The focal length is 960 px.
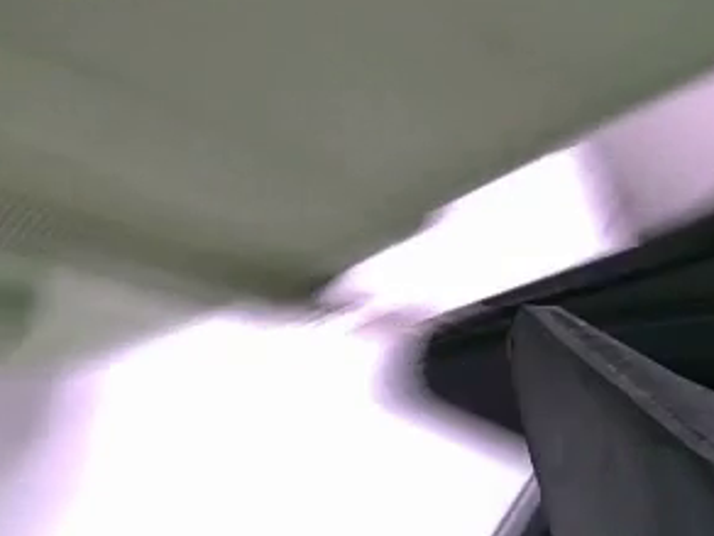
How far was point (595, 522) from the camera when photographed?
0.115m

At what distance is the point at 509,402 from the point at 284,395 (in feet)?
0.658

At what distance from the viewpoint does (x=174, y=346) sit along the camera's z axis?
0.341 meters

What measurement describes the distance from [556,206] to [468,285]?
0.132 meters

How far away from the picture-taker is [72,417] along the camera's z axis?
0.298m

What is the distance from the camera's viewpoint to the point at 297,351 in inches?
15.44

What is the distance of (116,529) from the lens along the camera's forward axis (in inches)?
11.79

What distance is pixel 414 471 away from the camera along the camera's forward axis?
0.429m

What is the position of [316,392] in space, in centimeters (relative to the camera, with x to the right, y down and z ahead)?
(-1.8, 5.1, 39.3)

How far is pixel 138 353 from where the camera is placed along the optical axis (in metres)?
0.326

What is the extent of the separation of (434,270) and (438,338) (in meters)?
0.296

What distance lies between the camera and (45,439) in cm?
28.8

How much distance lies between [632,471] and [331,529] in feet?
0.941

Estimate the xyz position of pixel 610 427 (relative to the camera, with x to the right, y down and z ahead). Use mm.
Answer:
(28, 18, 110)

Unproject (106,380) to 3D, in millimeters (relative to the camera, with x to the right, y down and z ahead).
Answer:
(-85, 38, 312)

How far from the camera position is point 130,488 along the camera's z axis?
30.8 centimetres
